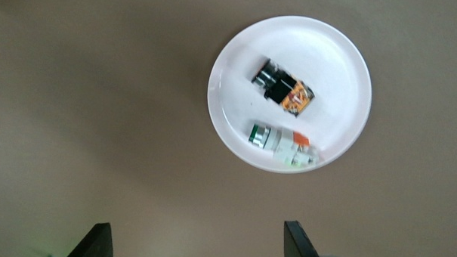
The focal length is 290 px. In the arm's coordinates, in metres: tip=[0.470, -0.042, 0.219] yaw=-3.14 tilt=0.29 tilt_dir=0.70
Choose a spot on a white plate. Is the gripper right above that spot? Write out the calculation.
White plate: at (308, 47)
Where the gripper would land: (245, 117)
Offset right in the image ≈ 0.068 m
Offset up in the image ≈ 0.086 m
Image right, in the arm's axes = (cos(yaw), sin(yaw)) = (cos(-3.14), sin(-3.14)) = (-1.000, -0.002)
Image up, in the arm's axes = (-sin(yaw), cos(yaw)) = (0.002, -1.000)
Move = offset right × image right + offset up × image up = 0.068 × (-1.000, -0.002) + 0.086 × (0.002, -1.000) = (-0.068, -0.086) m
New position = tip + move = (0.470, -0.042) + (-0.068, -0.086) = (0.402, -0.128) m
Length of the move = √((-0.068)² + (-0.086)²) = 0.110 m
Lined up (within 0.02 m)? 0.110 ≥ 0.02, so no
